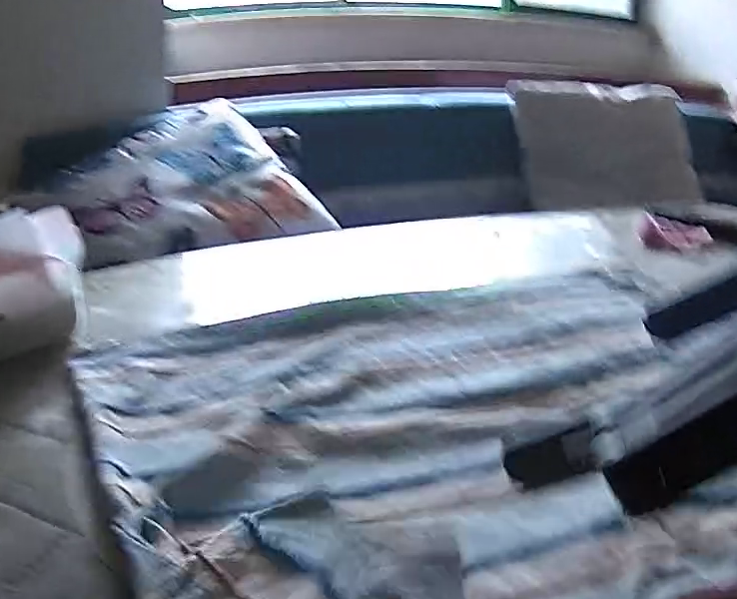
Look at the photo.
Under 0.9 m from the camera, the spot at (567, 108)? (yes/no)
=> No.
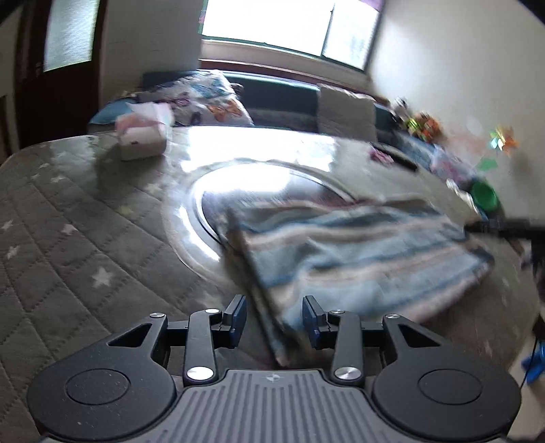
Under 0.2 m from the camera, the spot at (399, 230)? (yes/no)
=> No.
